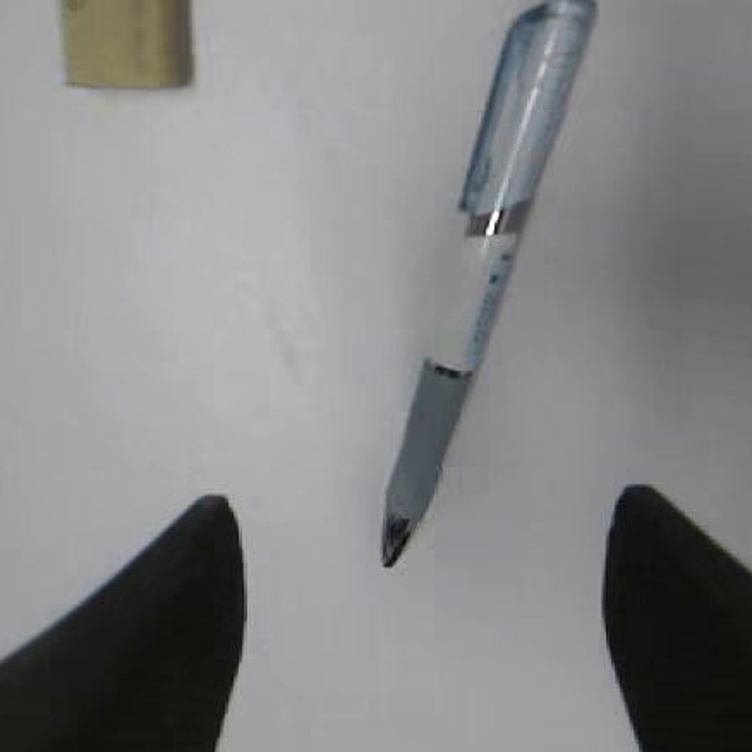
To drag the pen at (546, 38) away from the centre of the photo, which way should it be pulled, right or left?
=> right
If you extend the line from the pen at (546, 38) through the eraser at (122, 43) beyond the eraser at (122, 43), does it keep heading left or right horizontally?
=> left
